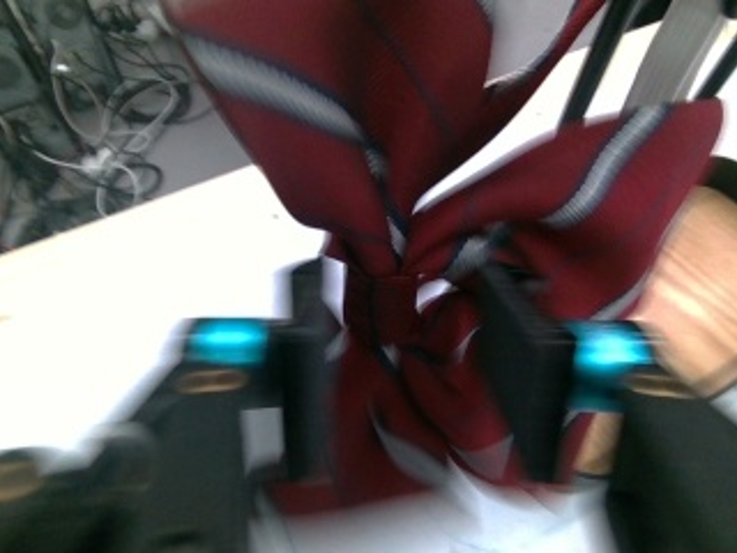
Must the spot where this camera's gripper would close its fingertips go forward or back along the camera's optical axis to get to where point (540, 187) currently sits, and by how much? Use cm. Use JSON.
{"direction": "back", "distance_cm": 1.9}

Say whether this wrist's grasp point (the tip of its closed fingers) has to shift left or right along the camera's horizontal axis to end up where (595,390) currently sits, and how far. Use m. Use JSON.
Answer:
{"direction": "right", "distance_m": 0.027}

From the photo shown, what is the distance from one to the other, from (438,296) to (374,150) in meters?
0.041

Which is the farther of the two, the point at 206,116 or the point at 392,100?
the point at 206,116

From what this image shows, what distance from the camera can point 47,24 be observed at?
1.199 meters

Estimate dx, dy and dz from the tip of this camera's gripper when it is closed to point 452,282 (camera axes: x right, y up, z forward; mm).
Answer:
(13, 6, 4)

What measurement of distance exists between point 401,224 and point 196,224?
0.235 metres

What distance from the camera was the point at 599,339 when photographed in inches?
3.10

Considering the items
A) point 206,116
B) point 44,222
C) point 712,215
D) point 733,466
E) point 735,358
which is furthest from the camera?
point 206,116

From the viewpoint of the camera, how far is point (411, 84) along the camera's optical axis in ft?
0.287

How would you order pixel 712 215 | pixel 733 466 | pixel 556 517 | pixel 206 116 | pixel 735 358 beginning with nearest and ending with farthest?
pixel 733 466, pixel 556 517, pixel 735 358, pixel 712 215, pixel 206 116

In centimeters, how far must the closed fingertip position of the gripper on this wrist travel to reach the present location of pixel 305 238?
18.0

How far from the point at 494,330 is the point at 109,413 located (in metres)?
0.198

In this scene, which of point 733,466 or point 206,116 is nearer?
point 733,466

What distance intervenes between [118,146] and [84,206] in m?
0.219

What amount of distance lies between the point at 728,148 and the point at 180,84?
1.465 meters

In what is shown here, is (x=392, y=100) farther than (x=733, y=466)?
Yes

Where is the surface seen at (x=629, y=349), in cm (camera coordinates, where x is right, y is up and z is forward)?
(4.0, -1.1, 7.8)

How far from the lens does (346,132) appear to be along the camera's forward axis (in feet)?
0.298

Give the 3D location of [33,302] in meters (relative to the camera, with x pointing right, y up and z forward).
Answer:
(-0.184, -0.014, 0.268)

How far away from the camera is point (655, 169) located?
0.089m

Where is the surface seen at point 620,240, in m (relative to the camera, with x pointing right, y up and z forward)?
(0.047, 0.007, 0.094)

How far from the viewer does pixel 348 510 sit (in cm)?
19.8

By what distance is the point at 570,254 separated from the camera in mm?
102

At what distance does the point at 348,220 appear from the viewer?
4.03 inches

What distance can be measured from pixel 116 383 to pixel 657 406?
233 millimetres

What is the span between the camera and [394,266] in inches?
4.48
